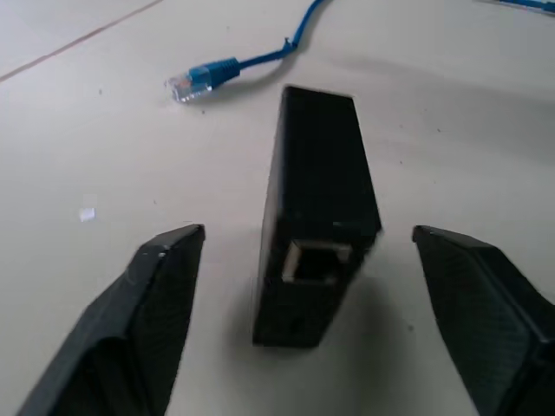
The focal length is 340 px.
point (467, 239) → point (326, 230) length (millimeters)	38
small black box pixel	(316, 217)
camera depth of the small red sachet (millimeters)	not found
